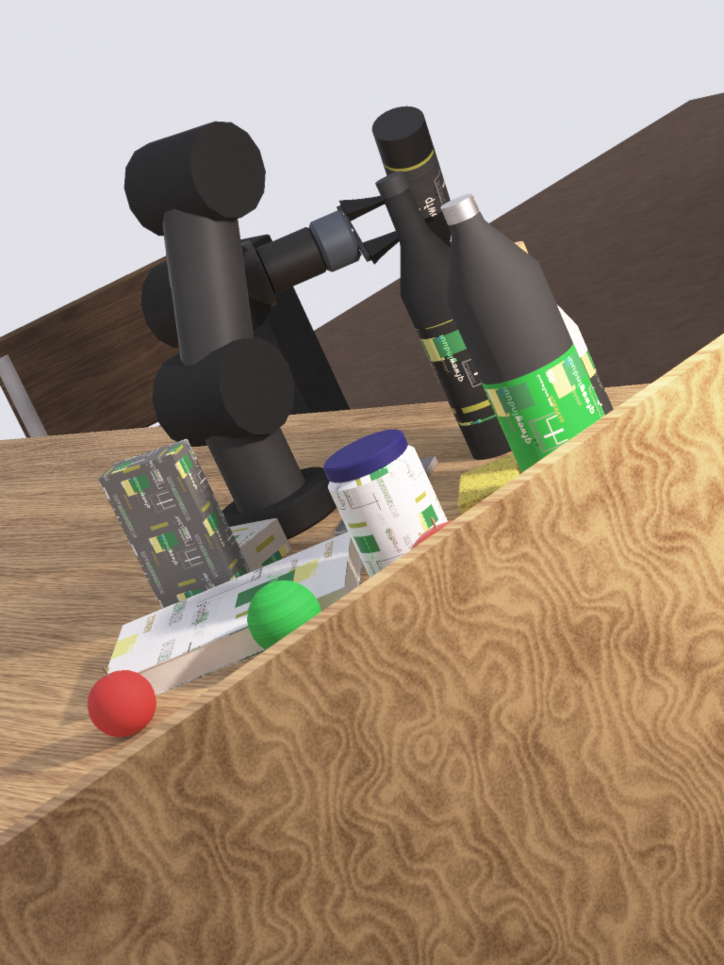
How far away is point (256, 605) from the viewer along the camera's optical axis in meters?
2.254

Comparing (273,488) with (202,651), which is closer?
(202,651)

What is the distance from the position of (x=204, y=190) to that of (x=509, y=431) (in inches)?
20.87

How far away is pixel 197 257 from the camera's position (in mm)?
2621

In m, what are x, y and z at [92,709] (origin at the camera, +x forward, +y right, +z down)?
(2.244, -0.237, 0.200)

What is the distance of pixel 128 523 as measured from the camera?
8.192 feet

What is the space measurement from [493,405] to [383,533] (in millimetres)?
149

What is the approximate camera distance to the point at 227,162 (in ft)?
8.601

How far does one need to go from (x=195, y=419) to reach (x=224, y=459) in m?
0.054

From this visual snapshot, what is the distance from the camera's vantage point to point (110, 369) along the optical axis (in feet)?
14.298

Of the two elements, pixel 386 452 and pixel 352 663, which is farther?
pixel 386 452

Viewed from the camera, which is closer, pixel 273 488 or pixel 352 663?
pixel 352 663

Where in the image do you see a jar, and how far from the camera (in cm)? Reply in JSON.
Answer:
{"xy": [382, 497], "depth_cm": 223.0}

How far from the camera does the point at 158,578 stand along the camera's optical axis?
98.86 inches

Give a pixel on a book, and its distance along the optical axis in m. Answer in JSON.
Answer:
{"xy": [222, 617], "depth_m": 2.377}

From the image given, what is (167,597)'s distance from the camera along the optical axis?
2.517 metres

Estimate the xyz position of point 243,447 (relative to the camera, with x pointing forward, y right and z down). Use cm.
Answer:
(263.3, -12.3, -3.7)

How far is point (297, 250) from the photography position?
2854 millimetres

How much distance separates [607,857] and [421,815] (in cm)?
16.6
